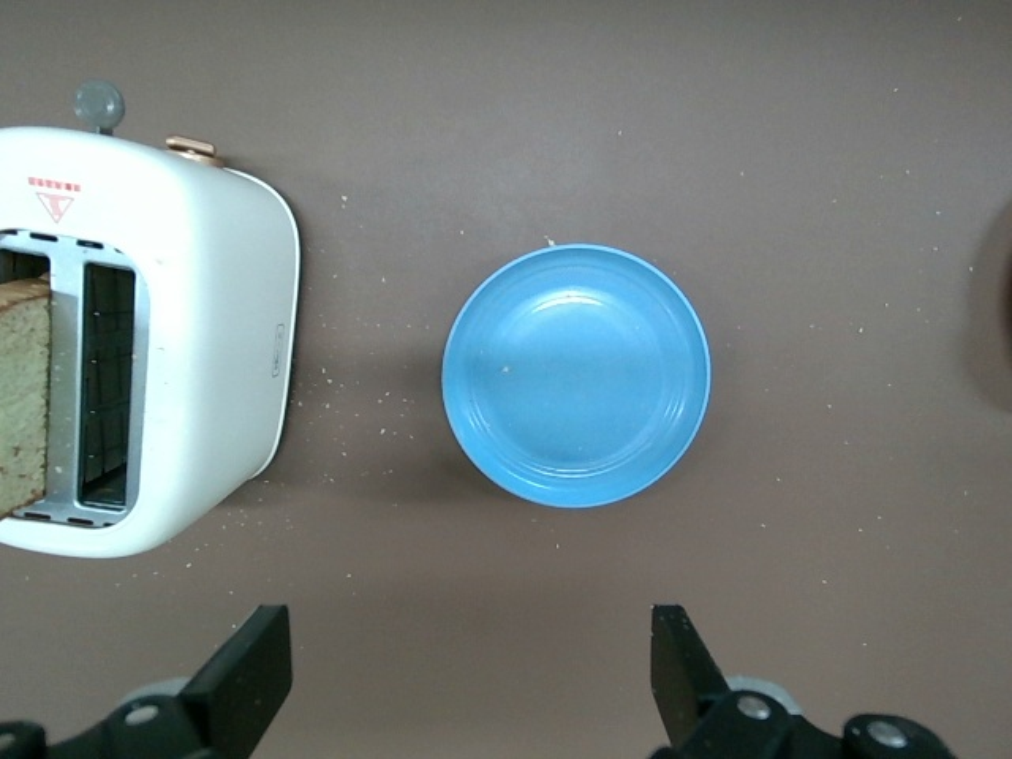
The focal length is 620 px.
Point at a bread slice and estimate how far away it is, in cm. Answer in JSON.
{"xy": [22, 296], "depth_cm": 28.8}
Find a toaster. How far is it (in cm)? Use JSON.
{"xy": [166, 249], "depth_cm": 29.6}
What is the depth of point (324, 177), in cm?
44.5
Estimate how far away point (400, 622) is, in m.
0.518
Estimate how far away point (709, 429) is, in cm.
49.1
